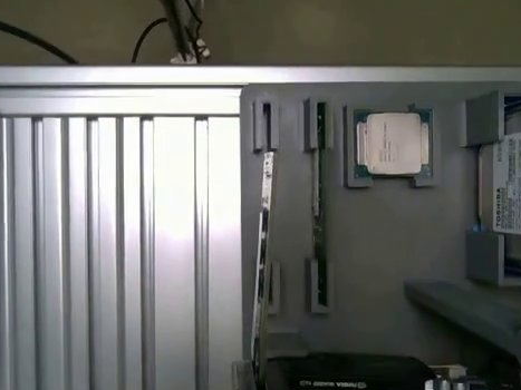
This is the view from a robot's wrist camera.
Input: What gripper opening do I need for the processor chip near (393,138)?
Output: 4.9cm
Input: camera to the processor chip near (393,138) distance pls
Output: 29.6cm
